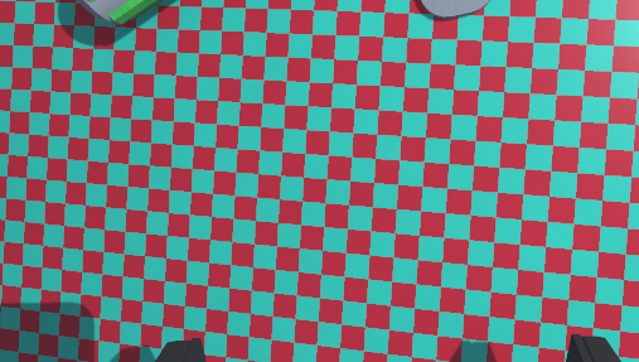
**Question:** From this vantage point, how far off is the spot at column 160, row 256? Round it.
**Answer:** 21 centimeters

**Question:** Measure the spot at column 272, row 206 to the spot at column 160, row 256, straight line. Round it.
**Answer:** 5 centimeters

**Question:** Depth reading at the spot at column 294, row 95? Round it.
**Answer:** 19 centimeters

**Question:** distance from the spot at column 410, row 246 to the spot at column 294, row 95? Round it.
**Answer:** 7 centimeters

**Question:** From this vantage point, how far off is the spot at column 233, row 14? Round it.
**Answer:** 19 centimeters

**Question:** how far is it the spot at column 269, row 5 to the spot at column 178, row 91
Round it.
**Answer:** 5 centimeters

